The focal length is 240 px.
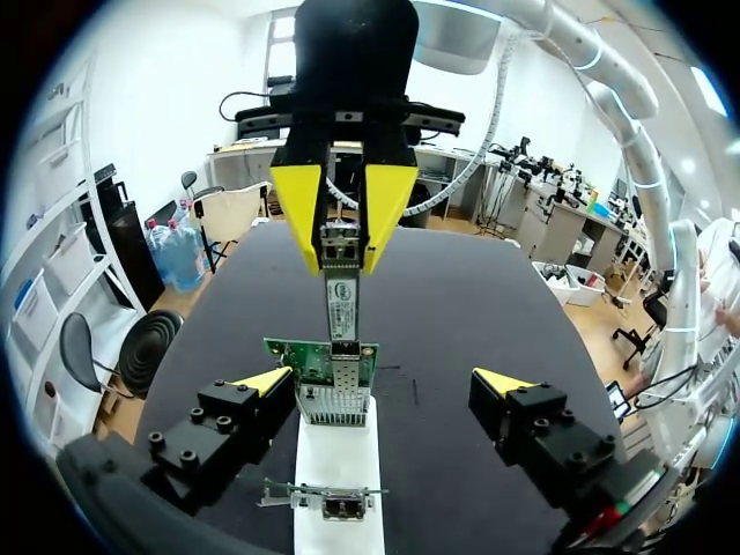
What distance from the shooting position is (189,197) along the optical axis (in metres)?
1.673

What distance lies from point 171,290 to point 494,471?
6.578 ft

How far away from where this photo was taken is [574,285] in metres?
1.509

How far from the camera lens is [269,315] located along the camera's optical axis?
0.328m

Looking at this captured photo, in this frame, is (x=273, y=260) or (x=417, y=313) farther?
(x=273, y=260)

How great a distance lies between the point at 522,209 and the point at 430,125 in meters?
2.240

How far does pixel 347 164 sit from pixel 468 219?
60.54 inches

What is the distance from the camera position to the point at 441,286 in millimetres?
420

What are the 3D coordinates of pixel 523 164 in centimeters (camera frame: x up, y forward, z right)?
(96.8, 157.7, 116.2)

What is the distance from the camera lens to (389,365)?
0.289m

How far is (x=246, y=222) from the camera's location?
1194 millimetres

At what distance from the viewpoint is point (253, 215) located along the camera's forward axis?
1.202 meters

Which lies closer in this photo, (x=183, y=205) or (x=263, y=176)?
(x=183, y=205)

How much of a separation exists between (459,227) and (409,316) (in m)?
2.404

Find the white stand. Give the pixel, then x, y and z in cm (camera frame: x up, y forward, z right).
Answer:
(334,461), at (-17.1, 18.3, -4.5)

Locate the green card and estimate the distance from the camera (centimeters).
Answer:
(303,359), 13.6 centimeters

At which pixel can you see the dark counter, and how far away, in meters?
(463, 301), 0.396 meters

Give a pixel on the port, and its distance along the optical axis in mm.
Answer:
[346, 368], 131 mm

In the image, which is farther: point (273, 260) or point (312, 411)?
point (273, 260)

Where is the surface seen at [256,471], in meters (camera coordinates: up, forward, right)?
(-0.187, 0.162, -0.124)

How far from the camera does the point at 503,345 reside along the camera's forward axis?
1.072 ft

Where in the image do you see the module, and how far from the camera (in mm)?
(342, 303), 99 mm
